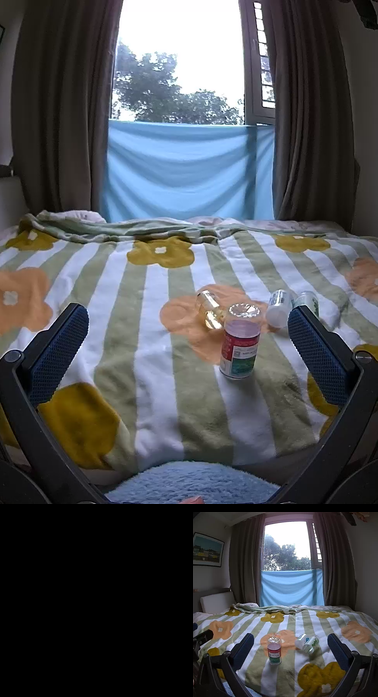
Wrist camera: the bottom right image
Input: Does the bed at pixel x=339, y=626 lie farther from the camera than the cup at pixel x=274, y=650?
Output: yes
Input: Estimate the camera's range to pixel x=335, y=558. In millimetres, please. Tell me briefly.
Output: In camera coordinates, pixel x=335, y=558 has a depth of 1068 mm.
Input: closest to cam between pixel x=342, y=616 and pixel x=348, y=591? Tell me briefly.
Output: Measured from the camera, the closer of pixel x=342, y=616 and pixel x=348, y=591 is pixel x=342, y=616.
